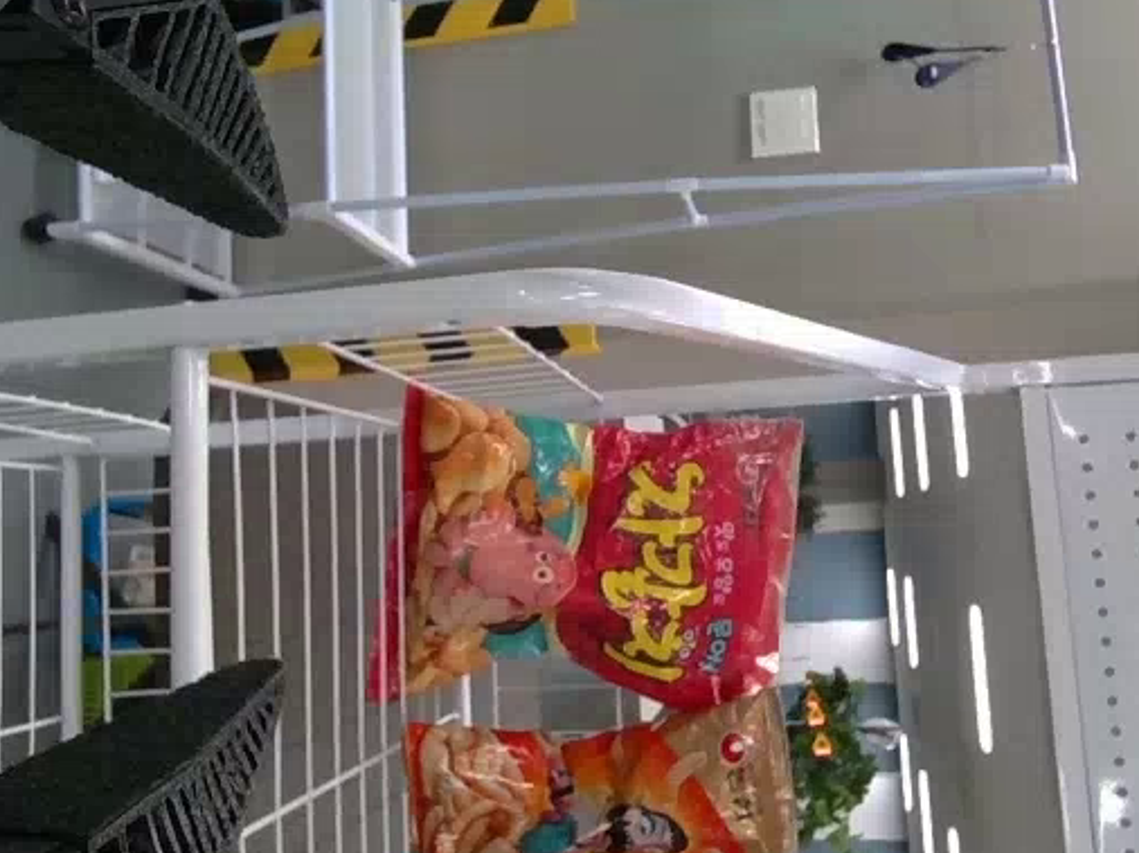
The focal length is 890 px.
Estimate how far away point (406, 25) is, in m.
1.730
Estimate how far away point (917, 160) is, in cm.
152.0
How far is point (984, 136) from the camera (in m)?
1.503
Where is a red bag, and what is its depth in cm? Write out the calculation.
Position in the image: (649, 559)
Edges: (405, 546), (787, 576)
Span in pixels = √((787 − 405)² + (576 − 546)²) = 383 px
True span ≈ 20.3 cm
Depth = focal length × true span ÷ span in pixels = 890 × 20.3 ÷ 383 = 47.2 cm
